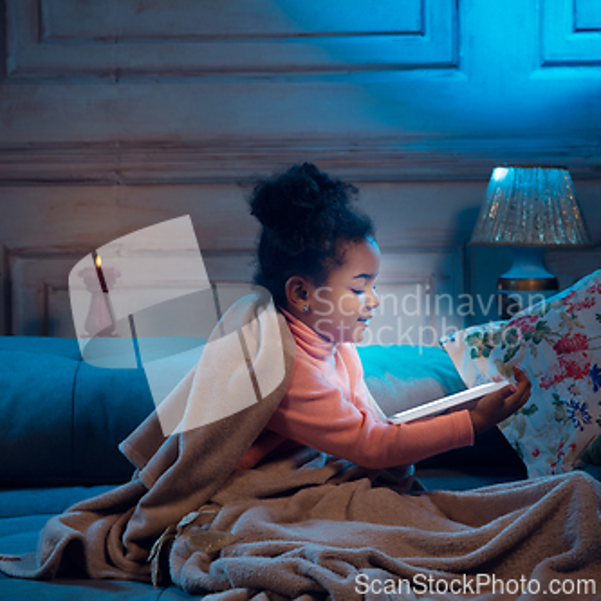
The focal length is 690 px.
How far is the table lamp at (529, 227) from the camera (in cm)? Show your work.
Endpoints: (510, 164), (510, 317)
Actual span ≈ 36.6 cm
Span in pixels = 317 - 164 = 153 px
Depth = focal length · actual span / span in pixels = 690 · 36.6 / 153 = 165.1 cm
